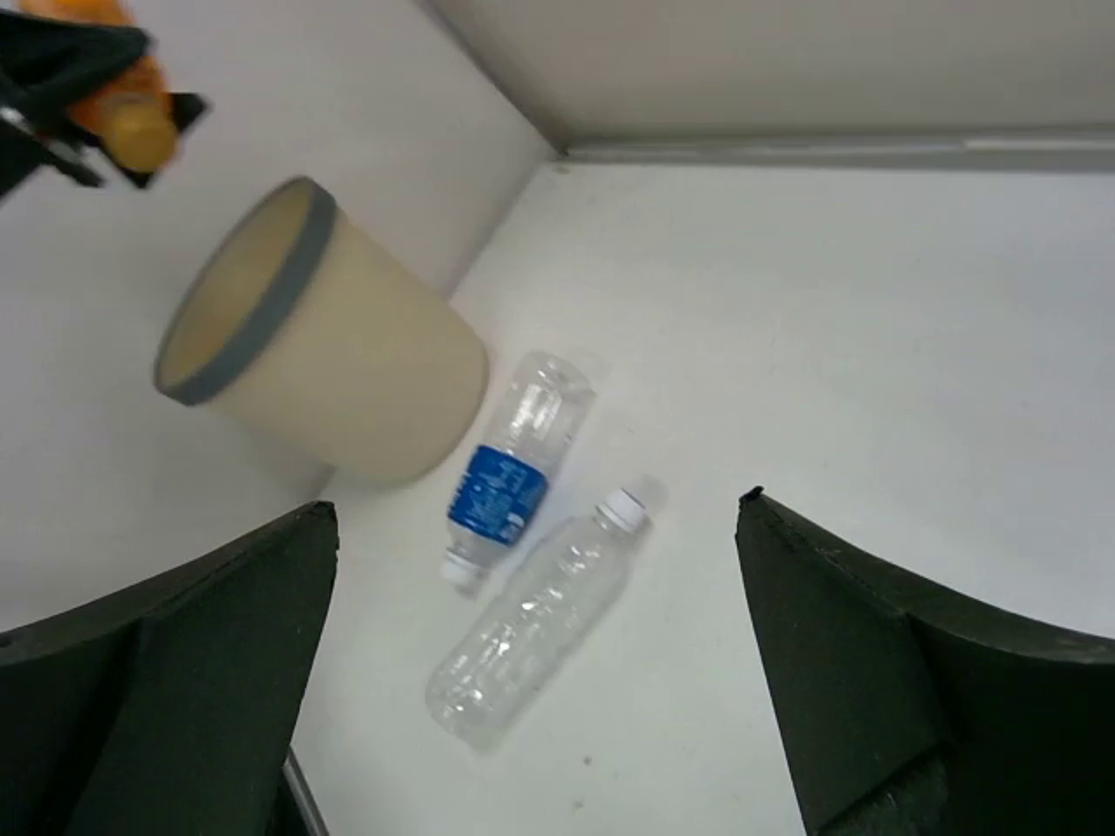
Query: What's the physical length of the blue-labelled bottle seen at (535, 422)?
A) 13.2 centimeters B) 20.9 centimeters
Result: B
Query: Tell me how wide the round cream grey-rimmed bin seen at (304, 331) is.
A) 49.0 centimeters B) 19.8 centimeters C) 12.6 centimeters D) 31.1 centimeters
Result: B
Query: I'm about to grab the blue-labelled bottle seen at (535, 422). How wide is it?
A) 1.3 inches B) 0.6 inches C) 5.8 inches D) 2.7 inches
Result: D
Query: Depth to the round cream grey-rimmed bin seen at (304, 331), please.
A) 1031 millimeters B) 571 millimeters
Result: B
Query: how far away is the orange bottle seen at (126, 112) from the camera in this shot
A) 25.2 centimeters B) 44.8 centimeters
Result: B
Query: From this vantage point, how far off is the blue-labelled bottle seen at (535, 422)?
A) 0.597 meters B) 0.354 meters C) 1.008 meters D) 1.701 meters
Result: A
